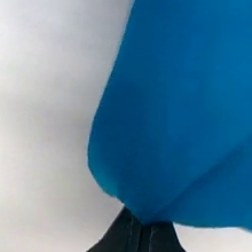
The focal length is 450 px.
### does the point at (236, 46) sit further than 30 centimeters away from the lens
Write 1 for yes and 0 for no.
0

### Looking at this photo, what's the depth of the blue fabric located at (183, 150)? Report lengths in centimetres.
19.2 centimeters

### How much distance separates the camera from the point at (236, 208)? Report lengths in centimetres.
19.8 centimeters

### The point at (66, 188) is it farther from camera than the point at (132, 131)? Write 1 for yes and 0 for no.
1

